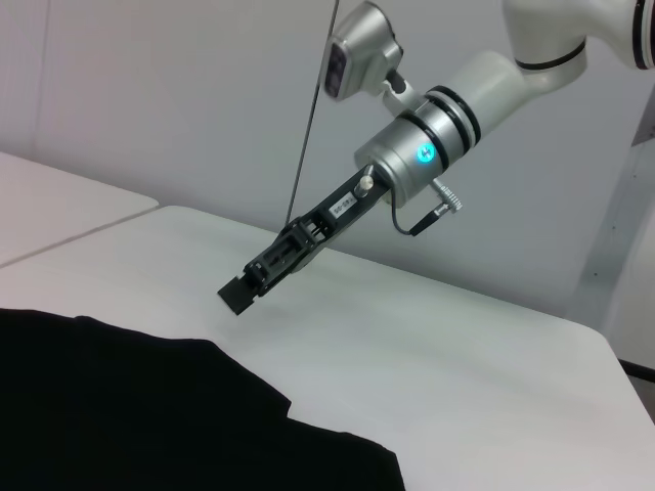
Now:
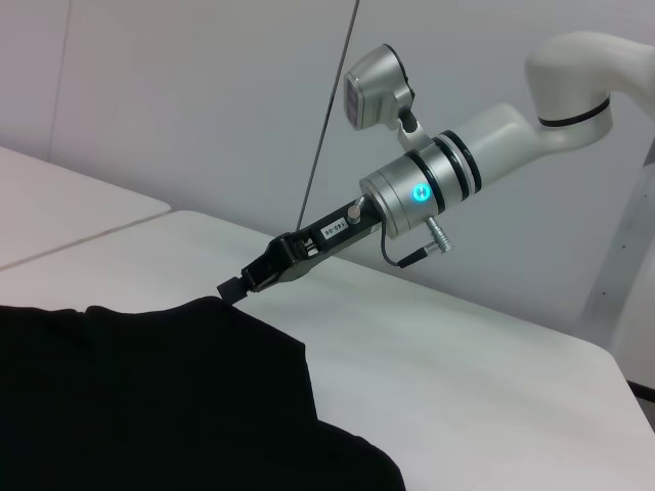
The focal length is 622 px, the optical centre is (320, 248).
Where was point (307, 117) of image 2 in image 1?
[293, 106]
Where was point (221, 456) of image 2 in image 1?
[216, 455]
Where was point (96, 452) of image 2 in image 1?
[88, 456]
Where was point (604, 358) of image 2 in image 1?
[598, 339]
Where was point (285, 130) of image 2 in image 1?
[271, 121]
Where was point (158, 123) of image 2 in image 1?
[142, 118]
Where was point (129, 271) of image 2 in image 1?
[118, 270]
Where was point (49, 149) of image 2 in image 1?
[33, 148]
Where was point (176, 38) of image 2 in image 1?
[157, 30]
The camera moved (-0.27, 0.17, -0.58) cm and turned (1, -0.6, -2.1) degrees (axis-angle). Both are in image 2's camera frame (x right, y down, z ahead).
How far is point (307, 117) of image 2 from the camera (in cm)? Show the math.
In image 1: (293, 106)
Lens distortion: small
Without the rotation = (293, 106) rotated by (-1, 0.6, 2.1) degrees = (305, 117)
Parallax in x = 305 - 307 = -2 px, too small to triangulate
Estimated depth: about 82.2 cm
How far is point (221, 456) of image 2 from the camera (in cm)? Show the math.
In image 1: (216, 455)
Lens distortion: small
Without the rotation = (216, 455) rotated by (-1, 0.6, 2.1) degrees = (214, 463)
Parallax in x = 214 - 221 = -7 px, too small to triangulate
Estimated depth: about 36.4 cm
